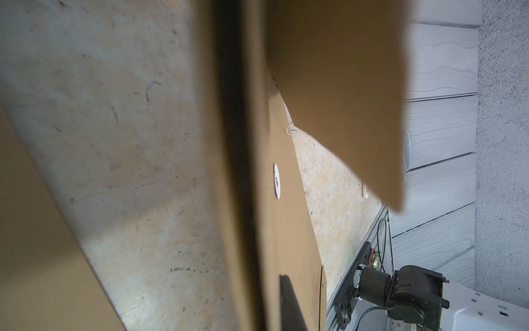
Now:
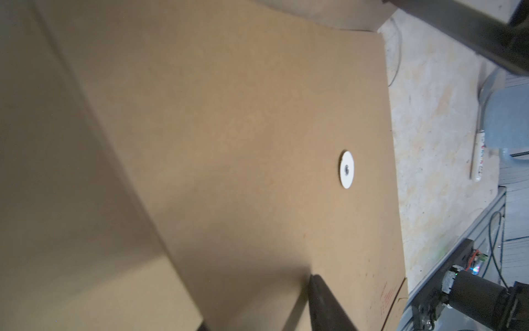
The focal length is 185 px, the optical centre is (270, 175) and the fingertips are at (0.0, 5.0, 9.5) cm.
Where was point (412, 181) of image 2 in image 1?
[322, 204]
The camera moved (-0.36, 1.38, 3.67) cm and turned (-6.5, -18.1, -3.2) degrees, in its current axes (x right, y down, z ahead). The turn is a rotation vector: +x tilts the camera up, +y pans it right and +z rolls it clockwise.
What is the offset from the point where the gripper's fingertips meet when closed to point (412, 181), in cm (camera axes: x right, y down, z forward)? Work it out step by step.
In image 1: (322, 204)
Lens distortion: small
Without the rotation = (322, 204) rotated by (6.5, 18.1, 3.2) degrees = (391, 190)
Disparity in x = 391 - 412 = -21 px
Pixels from centre = 391 - 270 = 121 px
Depth = (focal length * move right - pixels from centre * move ahead) / disparity = (185 * (-0.36) - 121 * 3.67) / (-21) = (-66.6 - 444.07) / (-21) = -510.67 / (-21) = 24.3 cm
Right of the camera = (x - centre x) * depth / focal length = (412 - 270) * 24.3 / 185 = 18.7 cm
Down from the camera = (y - centre y) * depth / focal length = (181 - 175) * 24.3 / 185 = 0.8 cm
From the fingertips = (right, down, depth) - fingertips = (18.7, 0.8, 24.3) - (0.0, 5.0, 9.5) = (18.7, -4.2, 14.8) cm
Is that point where the fingertips would close? no
